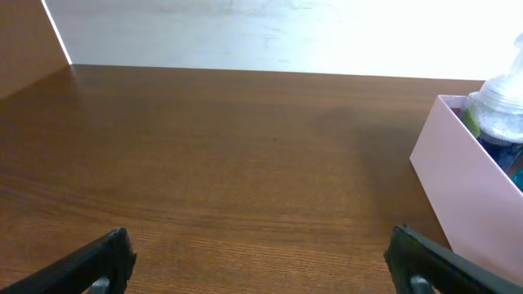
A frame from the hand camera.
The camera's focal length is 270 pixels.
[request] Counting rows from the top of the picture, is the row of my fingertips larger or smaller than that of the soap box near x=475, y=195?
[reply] Larger
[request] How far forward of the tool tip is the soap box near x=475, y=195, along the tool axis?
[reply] 107 mm
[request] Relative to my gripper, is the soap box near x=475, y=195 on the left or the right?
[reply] Right
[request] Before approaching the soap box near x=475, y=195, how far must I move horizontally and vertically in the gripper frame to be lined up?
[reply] Right by 177 mm, then down by 59 mm
